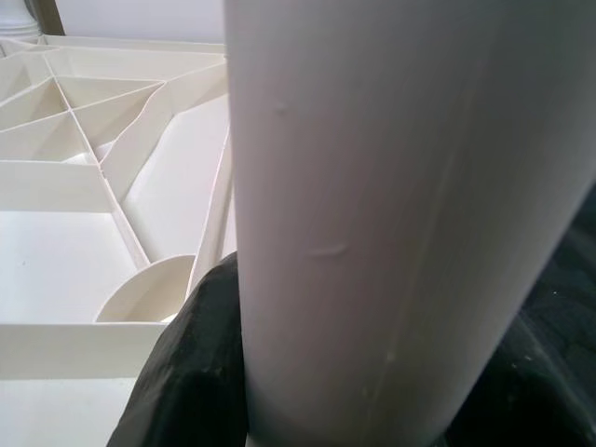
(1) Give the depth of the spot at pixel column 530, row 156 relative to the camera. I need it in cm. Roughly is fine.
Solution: 5 centimetres
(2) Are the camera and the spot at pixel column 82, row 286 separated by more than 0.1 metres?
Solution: Yes
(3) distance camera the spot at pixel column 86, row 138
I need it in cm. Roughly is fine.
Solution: 26 centimetres
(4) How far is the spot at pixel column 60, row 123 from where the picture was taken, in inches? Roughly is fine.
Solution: 10 inches
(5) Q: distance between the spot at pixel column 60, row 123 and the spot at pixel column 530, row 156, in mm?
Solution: 300 millimetres
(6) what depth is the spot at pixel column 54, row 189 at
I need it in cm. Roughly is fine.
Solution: 21 centimetres
